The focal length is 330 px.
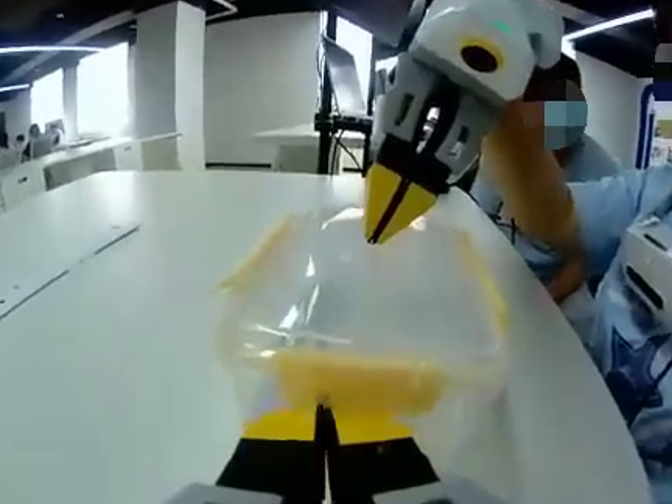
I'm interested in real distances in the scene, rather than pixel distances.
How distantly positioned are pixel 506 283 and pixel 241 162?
5.154m

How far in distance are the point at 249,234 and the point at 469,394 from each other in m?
0.342

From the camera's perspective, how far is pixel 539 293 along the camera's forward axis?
31.7 cm

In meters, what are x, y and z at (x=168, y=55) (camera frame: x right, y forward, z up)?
(-2.188, 3.371, 2.631)

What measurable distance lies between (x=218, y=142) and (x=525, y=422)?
547.0cm

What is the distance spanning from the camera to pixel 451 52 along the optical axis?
0.519 ft

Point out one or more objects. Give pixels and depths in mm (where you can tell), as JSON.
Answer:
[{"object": "flat white strip", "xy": [55, 277], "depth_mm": 289}, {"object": "clear storage box", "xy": [352, 301]}, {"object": "yellow latch", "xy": [352, 381]}, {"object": "white table", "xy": [49, 394]}]

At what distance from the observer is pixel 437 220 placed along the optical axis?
52.3 centimetres

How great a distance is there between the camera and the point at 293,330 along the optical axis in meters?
0.249

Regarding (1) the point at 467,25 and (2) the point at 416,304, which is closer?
(1) the point at 467,25

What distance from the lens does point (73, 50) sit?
145.64 inches

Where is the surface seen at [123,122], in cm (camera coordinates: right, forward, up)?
(-350.0, 430.6, 217.3)

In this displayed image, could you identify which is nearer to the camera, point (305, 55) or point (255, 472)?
point (255, 472)

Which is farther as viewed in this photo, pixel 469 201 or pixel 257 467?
pixel 469 201

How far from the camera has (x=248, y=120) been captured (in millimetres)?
4706

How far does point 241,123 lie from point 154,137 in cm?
165.5

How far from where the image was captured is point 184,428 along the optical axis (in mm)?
156

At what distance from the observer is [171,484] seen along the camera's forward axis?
120 mm
